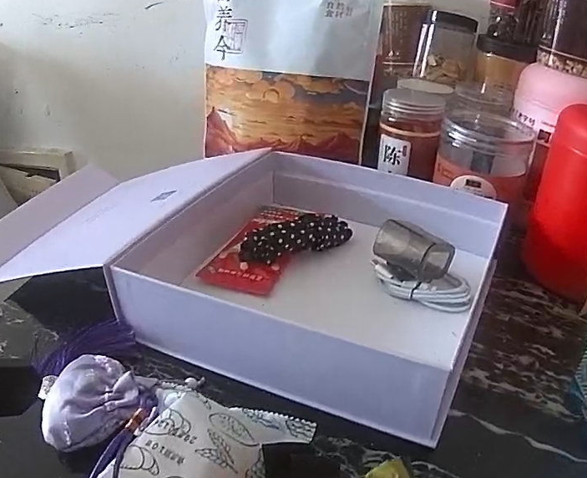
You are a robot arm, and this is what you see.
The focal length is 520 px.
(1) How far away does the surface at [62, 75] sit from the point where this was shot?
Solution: 891 millimeters, roughly.
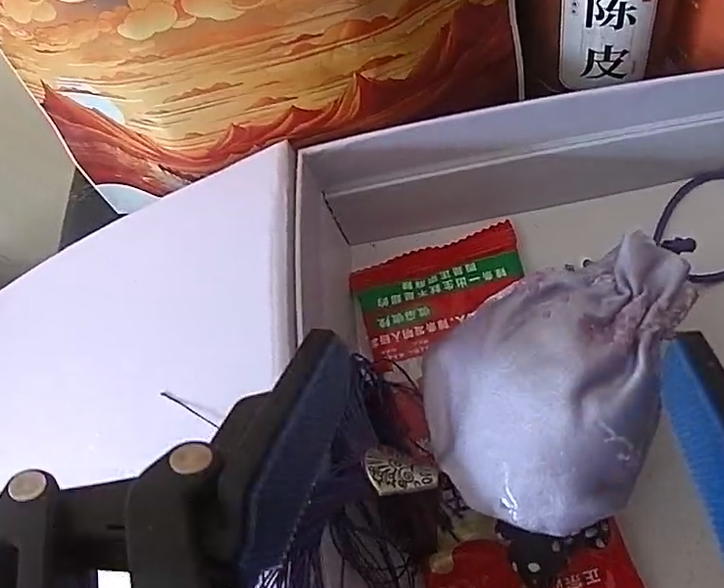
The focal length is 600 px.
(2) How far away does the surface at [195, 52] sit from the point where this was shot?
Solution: 153 millimeters, roughly.
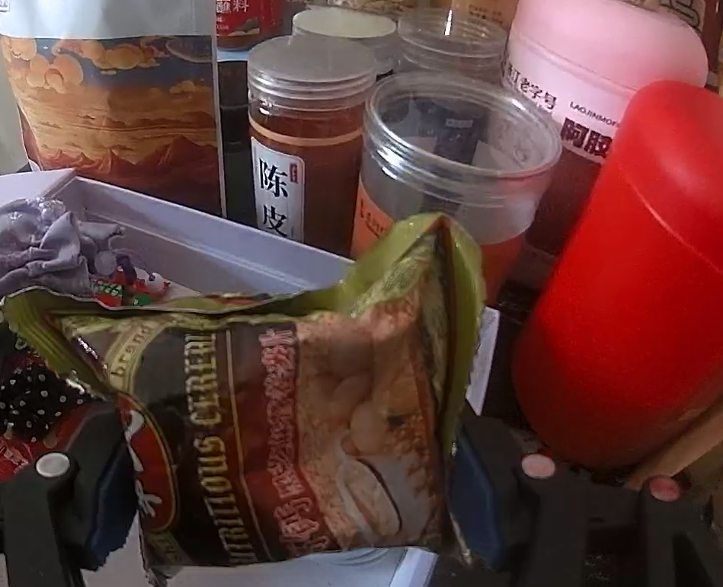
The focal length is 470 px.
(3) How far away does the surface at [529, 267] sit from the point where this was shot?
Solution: 242 millimeters, roughly.
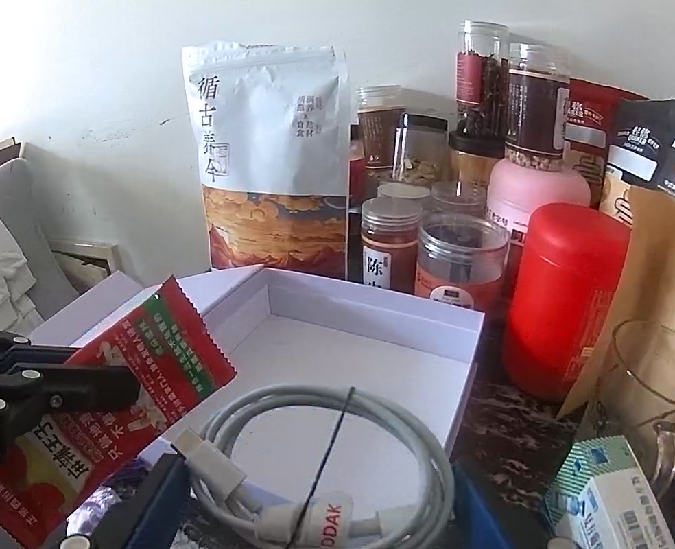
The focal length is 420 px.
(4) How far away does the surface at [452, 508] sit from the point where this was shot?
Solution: 92 millimeters, roughly.
